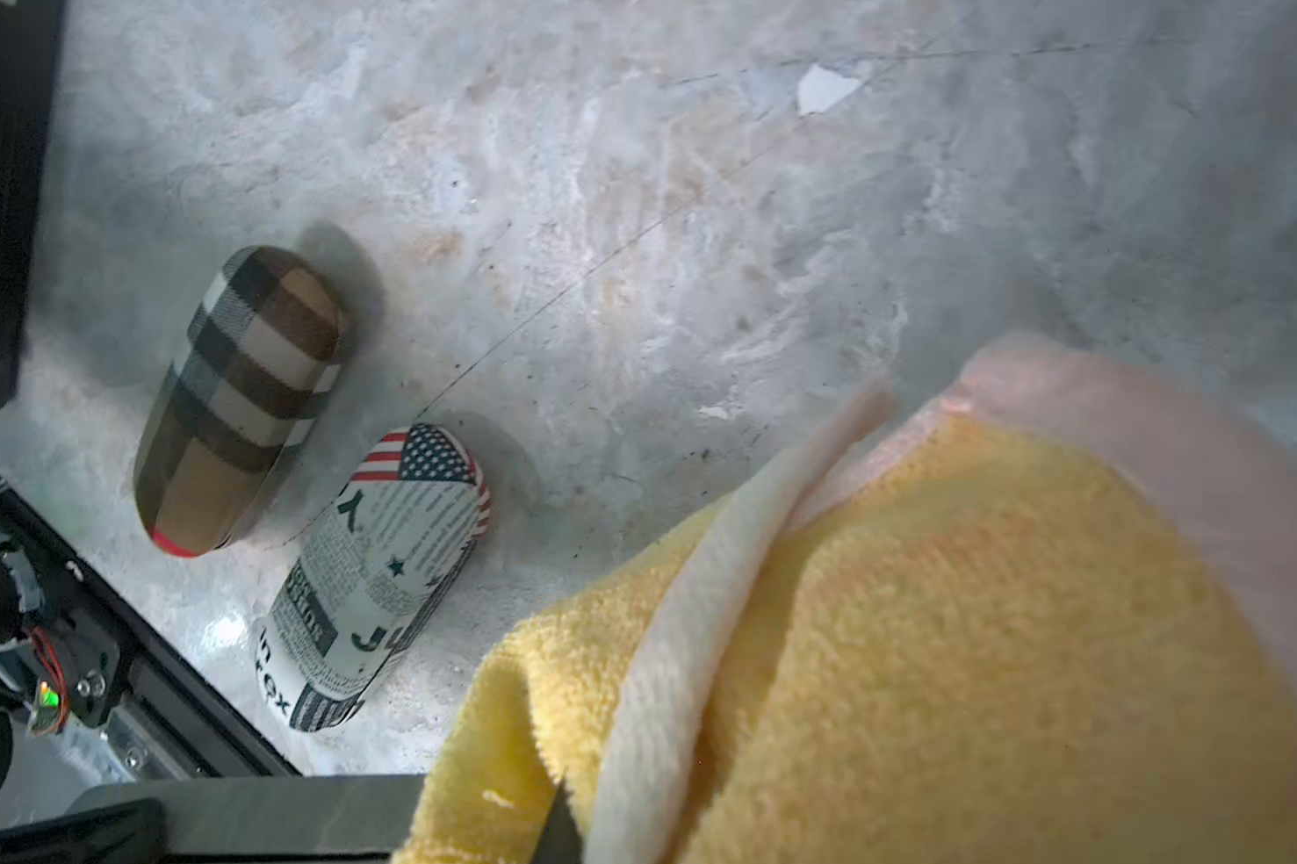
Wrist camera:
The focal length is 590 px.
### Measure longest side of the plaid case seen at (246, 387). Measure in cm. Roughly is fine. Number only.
16

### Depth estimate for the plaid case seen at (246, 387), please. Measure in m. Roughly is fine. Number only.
0.26

